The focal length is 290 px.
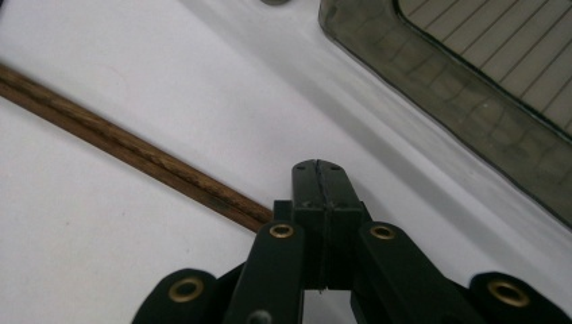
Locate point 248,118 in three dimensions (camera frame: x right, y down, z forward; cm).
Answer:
(-1.6, -1.8, 12.4)

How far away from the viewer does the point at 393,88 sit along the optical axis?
129 mm

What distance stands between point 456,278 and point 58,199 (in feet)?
0.492

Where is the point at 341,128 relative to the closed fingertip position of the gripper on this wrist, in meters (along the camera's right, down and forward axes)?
(0.014, -0.020, 0.009)

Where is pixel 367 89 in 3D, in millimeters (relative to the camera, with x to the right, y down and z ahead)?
(36, -32, 128)

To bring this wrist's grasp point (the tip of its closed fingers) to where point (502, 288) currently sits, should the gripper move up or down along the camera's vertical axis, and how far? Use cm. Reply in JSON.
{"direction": "down", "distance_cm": 1.7}

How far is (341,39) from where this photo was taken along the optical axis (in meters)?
0.132

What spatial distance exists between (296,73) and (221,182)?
5.9 centimetres

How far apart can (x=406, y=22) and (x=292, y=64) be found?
0.166 feet

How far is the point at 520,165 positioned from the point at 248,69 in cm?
11.4

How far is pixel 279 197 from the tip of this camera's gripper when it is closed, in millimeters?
14

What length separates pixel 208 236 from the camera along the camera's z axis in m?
0.107

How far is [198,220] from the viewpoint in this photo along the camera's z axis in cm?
10.9

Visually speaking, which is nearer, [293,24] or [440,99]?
[440,99]

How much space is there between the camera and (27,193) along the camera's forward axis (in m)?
0.114

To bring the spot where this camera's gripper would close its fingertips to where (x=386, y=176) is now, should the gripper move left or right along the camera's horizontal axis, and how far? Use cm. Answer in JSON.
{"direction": "right", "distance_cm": 3.0}

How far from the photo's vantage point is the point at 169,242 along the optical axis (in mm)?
106

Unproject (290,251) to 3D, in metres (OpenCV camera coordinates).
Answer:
(0.001, 0.018, 0.060)

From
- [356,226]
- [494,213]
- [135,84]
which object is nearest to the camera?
[356,226]

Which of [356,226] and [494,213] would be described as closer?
[356,226]

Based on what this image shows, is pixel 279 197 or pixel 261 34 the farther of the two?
pixel 261 34

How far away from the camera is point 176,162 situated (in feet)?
0.385

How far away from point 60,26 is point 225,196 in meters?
0.124

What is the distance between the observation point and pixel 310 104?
12.6 centimetres

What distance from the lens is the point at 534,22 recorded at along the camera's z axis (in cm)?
13.6

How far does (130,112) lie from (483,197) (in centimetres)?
14.7

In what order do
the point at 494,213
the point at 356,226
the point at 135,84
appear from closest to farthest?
the point at 356,226 → the point at 494,213 → the point at 135,84
